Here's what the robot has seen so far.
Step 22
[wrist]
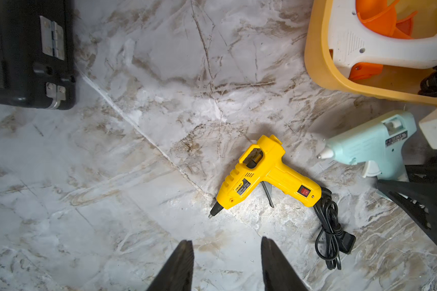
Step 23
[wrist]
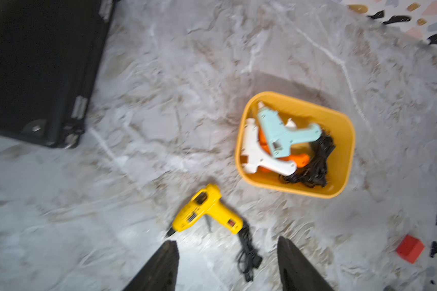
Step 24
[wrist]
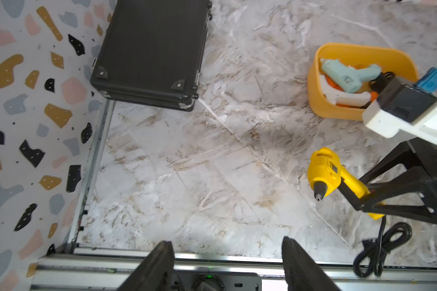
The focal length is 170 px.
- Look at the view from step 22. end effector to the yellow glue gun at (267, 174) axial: 5 inches
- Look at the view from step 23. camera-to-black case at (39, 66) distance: 10 inches
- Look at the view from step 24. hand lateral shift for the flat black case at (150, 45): left by 7 inches
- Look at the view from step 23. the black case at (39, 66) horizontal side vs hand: left
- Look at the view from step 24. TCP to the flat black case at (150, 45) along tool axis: 14 inches
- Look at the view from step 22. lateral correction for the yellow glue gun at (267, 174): right
